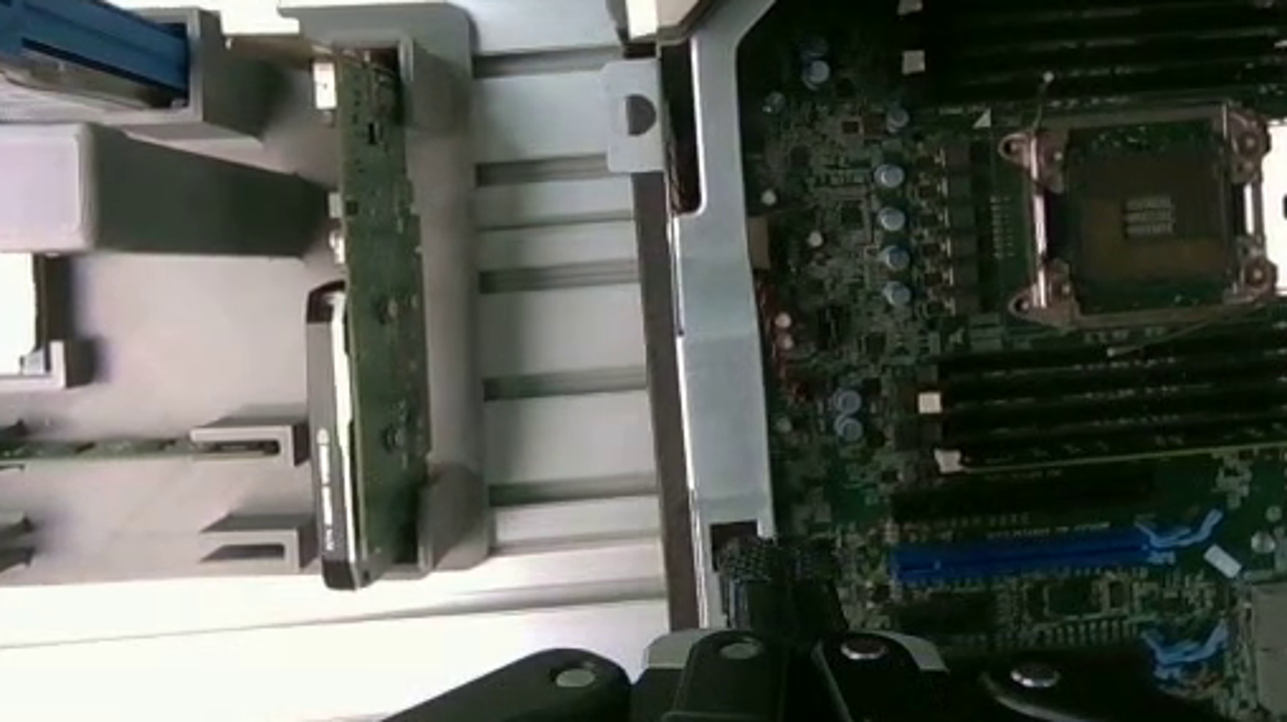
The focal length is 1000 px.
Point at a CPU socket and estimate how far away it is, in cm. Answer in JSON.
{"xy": [1146, 198], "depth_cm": 35.2}
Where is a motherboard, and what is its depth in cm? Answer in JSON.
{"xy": [1146, 274], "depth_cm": 35.3}
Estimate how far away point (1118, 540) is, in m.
0.354
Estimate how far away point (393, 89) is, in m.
0.324
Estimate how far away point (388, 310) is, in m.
0.308
